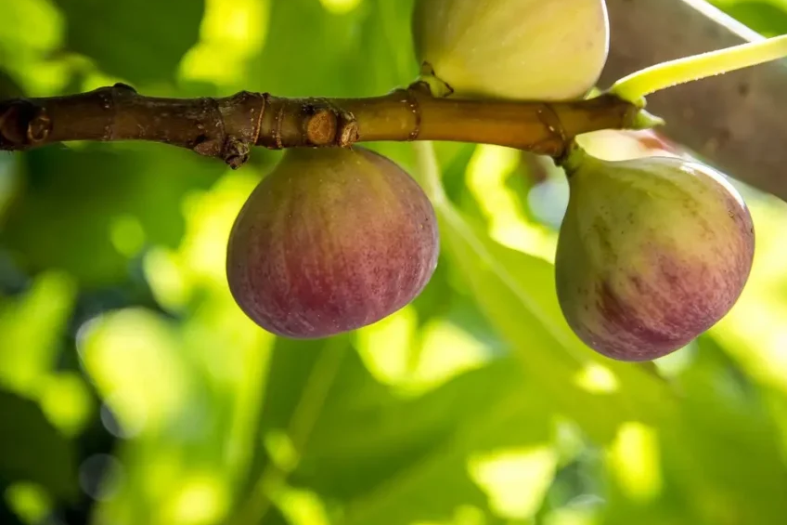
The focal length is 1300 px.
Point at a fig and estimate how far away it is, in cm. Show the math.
Location: (648, 254)
Endpoints: (602, 353), (690, 163)
Size in the image = sqrt((690 - 602)^2 + (353 - 163)^2) = 209 px
Real size: about 4.5 cm
Depth = focal length * real size / size in the image = 1300 * 4.5 / 209 = 28.0 cm
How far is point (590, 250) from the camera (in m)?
0.282
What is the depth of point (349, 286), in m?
0.275
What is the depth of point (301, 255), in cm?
27.4
